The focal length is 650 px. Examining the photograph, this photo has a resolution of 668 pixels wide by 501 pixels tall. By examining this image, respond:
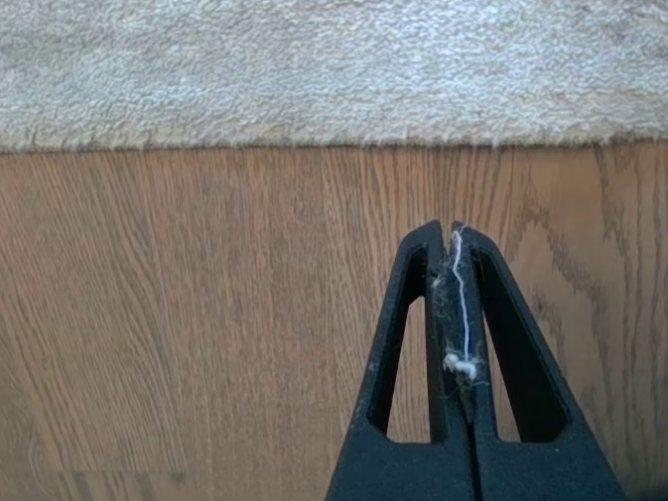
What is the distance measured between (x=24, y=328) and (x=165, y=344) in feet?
0.362

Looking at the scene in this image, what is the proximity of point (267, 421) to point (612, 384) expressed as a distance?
0.902ft

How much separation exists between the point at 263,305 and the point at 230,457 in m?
0.150

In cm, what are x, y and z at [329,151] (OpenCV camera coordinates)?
(-0.2, -6.6, 43.7)

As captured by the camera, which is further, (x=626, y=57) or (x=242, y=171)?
(x=242, y=171)

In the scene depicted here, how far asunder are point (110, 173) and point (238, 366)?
171mm

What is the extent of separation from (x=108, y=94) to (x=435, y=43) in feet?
0.684

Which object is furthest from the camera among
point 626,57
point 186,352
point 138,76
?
point 186,352

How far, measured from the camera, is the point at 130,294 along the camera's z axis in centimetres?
49.7

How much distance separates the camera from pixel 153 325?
19.90 inches

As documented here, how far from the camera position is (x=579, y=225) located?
1.434 ft

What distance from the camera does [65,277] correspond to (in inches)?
19.62

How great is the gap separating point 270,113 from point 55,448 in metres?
0.354

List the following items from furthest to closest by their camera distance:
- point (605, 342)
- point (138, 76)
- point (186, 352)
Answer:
point (186, 352) > point (605, 342) > point (138, 76)

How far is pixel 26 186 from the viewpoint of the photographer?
0.474 meters

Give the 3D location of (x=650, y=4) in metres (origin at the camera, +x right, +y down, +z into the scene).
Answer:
(0.181, -0.141, 0.361)

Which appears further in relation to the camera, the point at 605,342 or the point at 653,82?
the point at 605,342

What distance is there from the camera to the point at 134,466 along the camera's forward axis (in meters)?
0.563

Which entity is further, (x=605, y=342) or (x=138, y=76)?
(x=605, y=342)

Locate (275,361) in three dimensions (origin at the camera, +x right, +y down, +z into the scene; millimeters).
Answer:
(-44, 86, 505)

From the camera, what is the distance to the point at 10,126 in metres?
0.447

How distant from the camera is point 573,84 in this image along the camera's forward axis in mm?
375

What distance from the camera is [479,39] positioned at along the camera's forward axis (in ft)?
1.245
